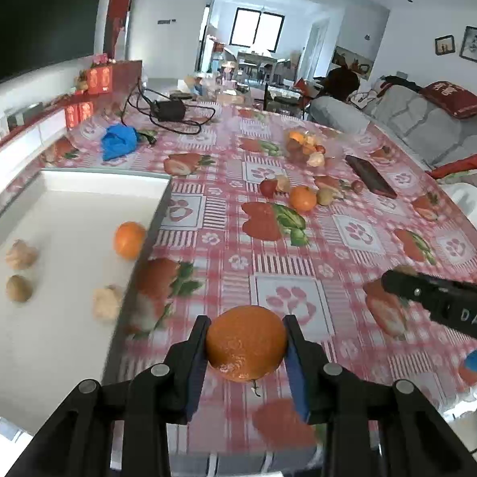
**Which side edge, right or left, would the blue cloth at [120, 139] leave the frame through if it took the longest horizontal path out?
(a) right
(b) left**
a

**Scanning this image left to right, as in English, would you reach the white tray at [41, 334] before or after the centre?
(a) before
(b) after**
a

